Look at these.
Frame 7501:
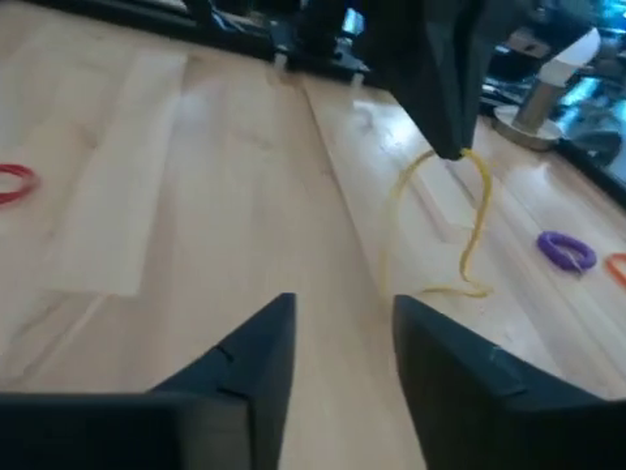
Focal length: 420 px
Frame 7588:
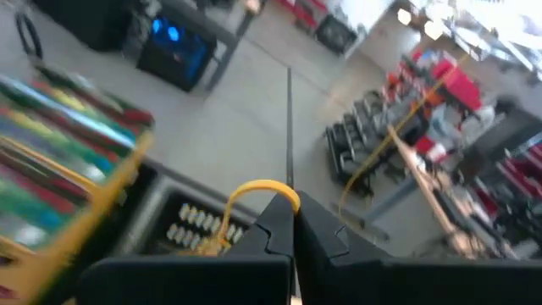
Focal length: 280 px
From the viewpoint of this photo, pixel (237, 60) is 345 centimeters away.
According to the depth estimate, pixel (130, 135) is 16 centimeters from the camera.
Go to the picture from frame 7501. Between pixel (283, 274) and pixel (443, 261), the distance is 13 centimeters.
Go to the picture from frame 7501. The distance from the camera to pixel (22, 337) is 18 centimeters.
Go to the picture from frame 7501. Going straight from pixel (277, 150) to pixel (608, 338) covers 29 centimeters.
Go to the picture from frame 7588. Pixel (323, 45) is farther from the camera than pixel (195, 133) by 327 centimeters.
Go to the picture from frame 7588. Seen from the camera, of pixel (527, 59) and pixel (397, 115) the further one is pixel (527, 59).
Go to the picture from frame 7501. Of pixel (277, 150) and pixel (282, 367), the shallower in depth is pixel (282, 367).
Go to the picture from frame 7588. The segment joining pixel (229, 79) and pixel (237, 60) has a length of 64 centimeters.
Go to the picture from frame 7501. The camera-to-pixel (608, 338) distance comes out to 30 centimeters.
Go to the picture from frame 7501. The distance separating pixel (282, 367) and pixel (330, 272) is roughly 19 centimeters.
